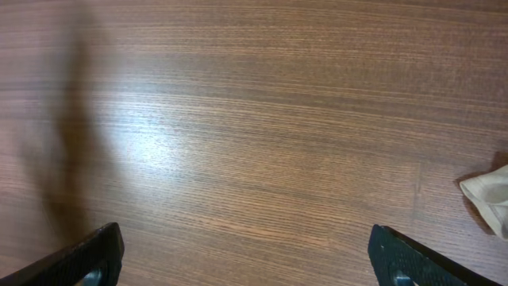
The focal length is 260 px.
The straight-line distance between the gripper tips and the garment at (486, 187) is 25.5 cm.
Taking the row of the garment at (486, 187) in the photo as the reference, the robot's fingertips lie below it.
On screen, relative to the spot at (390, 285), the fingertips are higher.
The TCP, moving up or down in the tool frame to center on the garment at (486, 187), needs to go 6.4 cm down.
